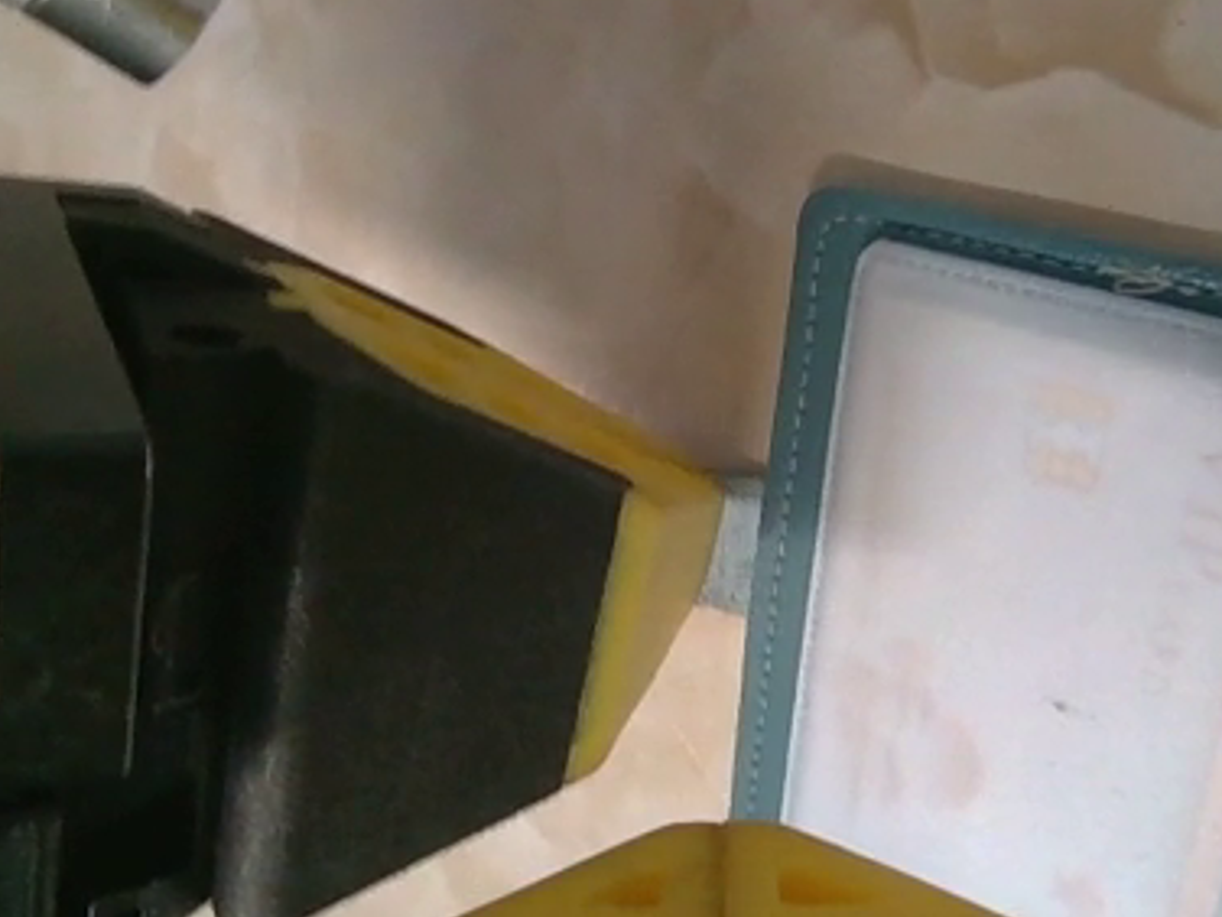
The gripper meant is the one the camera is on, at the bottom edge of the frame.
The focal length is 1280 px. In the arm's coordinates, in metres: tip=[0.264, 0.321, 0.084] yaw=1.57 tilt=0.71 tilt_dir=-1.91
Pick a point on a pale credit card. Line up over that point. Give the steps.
Pale credit card: pixel (1080, 619)
Spot straight below the gripper: (1084, 617)
Offset right in the picture ≈ 0.000 m
Offset up in the picture ≈ -0.001 m
Picture right, in the arm's axes = (cos(yaw), sin(yaw)) = (cos(1.57), sin(1.57)) = (0.001, 1.000)
Picture up, in the arm's axes = (-sin(yaw), cos(yaw)) = (-1.000, 0.001)
Move = offset right × picture right + offset up × picture up = 0.000 × (0.001, 1.000) + (-0.001) × (-1.000, 0.001) = (0.001, 0.000) m
Target = tip + move = (0.264, 0.321) + (0.001, 0.000) = (0.265, 0.321) m
Length of the move = √(0.001² + 0.000²) = 0.001 m
Already lined up (within 0.02 m)? 0.001 < 0.02, so yes
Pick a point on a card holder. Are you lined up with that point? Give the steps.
Card holder: pixel (791, 391)
Spot straight below the gripper: (1084, 617)
Offset right in the picture ≈ -0.043 m
Offset up in the picture ≈ 0.019 m
Picture right, in the arm's axes = (cos(yaw), sin(yaw)) = (cos(1.57), sin(1.57)) = (0.001, 1.000)
Picture up, in the arm's axes = (-sin(yaw), cos(yaw)) = (-1.000, 0.001)
Move = offset right × picture right + offset up × picture up = -0.043 × (0.001, 1.000) + 0.019 × (-1.000, 0.001) = (-0.019, -0.043) m
Target = tip + move = (0.264, 0.321) + (-0.019, -0.043) = (0.245, 0.278) m
Length of the move = √((-0.019)² + (-0.043)²) = 0.047 m
Lined up (within 0.02 m)? 0.047 ≥ 0.02, so no
